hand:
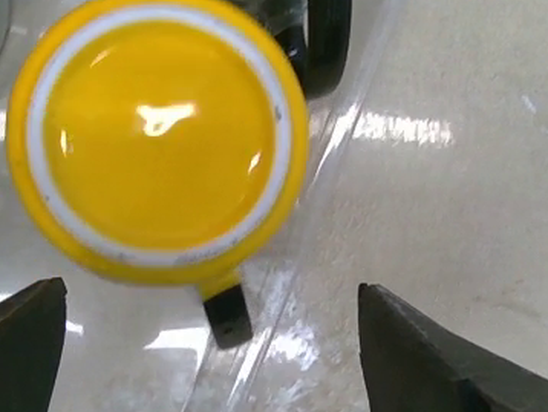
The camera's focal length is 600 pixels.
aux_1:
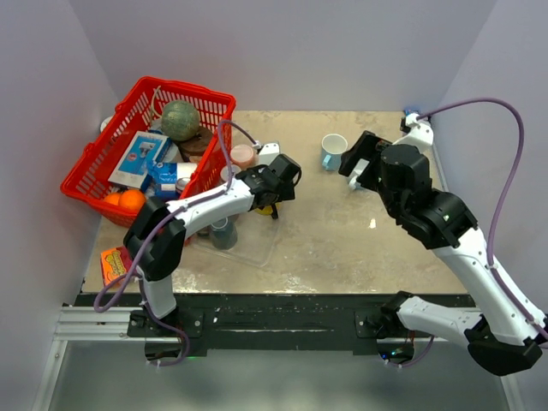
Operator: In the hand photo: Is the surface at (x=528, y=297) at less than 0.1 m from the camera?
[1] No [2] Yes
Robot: [1] No
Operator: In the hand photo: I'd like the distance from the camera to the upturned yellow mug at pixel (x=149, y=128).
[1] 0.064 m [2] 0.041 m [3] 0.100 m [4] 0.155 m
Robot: [4] 0.155 m
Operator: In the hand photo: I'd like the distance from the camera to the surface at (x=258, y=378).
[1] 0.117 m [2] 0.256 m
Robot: [2] 0.256 m
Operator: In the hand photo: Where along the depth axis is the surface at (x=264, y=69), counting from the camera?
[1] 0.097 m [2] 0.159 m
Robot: [2] 0.159 m
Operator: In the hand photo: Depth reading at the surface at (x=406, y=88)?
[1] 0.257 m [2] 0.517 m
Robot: [1] 0.257 m
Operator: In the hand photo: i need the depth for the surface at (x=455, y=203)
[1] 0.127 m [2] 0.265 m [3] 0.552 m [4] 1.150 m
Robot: [2] 0.265 m
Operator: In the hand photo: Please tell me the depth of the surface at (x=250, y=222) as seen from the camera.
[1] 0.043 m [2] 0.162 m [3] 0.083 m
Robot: [2] 0.162 m
